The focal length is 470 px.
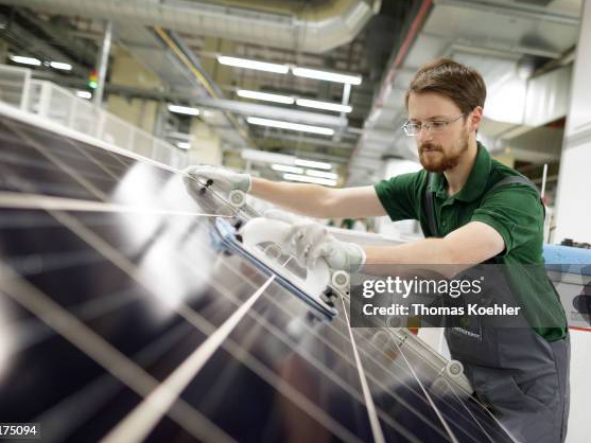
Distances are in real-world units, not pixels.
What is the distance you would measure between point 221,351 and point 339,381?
227mm

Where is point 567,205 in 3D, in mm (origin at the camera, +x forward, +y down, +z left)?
(3200, -111, -1825)

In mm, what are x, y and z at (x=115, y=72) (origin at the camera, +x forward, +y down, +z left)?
(12415, -3919, 4742)

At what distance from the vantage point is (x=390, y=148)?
12712 millimetres

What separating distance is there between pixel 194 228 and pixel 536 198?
101cm

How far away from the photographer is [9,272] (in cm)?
44

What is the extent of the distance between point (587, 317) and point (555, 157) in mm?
6840

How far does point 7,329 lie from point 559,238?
11.9ft

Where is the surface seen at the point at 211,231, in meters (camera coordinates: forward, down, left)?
(1.12, 0.02, 0.20)

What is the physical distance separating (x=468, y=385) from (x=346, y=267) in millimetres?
591

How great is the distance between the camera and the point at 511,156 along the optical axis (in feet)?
26.7

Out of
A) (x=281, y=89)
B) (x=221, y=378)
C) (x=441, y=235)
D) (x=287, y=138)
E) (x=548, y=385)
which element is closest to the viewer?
(x=221, y=378)

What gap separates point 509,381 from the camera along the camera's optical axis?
1334 millimetres

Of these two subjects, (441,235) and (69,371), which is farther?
(441,235)

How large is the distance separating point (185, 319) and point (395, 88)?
24.9 feet

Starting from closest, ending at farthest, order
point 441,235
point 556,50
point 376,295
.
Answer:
point 376,295, point 441,235, point 556,50

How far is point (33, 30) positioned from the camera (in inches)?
459

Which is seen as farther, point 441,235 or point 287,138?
point 287,138

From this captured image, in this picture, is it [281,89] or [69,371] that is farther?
[281,89]

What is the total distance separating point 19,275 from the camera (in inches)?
17.7

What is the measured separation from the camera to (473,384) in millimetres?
1394

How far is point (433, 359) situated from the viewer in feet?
4.26

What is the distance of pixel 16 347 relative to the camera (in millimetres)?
377
